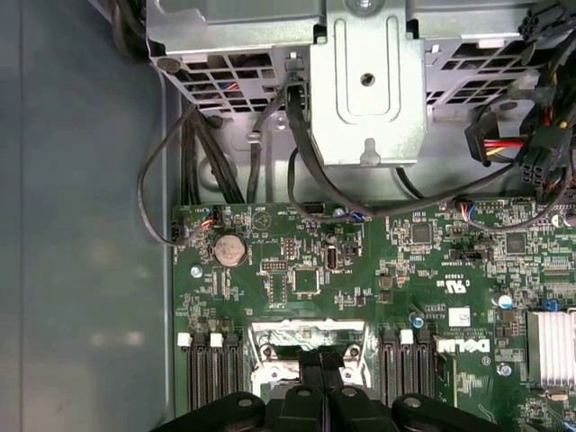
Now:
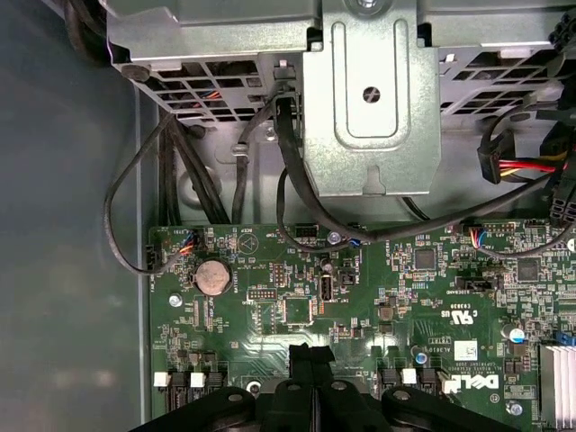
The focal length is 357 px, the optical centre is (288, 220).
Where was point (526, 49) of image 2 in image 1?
[500, 40]
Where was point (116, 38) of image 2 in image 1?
[154, 35]
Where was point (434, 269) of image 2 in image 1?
[429, 243]
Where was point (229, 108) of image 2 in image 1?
[245, 98]
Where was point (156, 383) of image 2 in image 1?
[179, 343]
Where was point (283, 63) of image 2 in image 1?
[293, 55]
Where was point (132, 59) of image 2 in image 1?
[167, 53]
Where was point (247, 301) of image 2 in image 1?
[261, 272]
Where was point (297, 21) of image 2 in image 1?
[305, 19]
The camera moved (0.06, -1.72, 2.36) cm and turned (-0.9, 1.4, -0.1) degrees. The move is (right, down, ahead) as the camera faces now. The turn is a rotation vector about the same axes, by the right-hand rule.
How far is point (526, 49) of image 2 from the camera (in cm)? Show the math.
Match in image 1: (500, 40)
Lens distortion: small
With the camera's turn undone = (500, 40) rotated by (0.9, -1.4, 0.1) degrees = (490, 36)
Parallax in x = 490 − 526 = -36 px
Pixels from centre = 490 − 288 = 202 px
Depth = (focal length × move right − pixels from centre × move ahead) / parallax = (357 × 0.06 − 202 × 2.36) / (-36) = (21.42 − 476.72) / (-36) = -455.3 / (-36) = 12.6 cm
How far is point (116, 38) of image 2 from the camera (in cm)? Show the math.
Match in image 1: (154, 35)
Lens distortion: small
With the camera's turn undone = (154, 35) rotated by (0.9, -1.4, 0.1) degrees = (143, 26)
Parallax in x = 143 − 116 = 27 px
Pixels from centre = 143 − 288 = -145 px
Depth = (focal length × move right − pixels from centre × move ahead) / parallax = (357 × 0.06 − (-145) × 2.36) / 27 = (21.42 − (-342.2)) / 27 = 363.62 / 27 = 13.5 cm
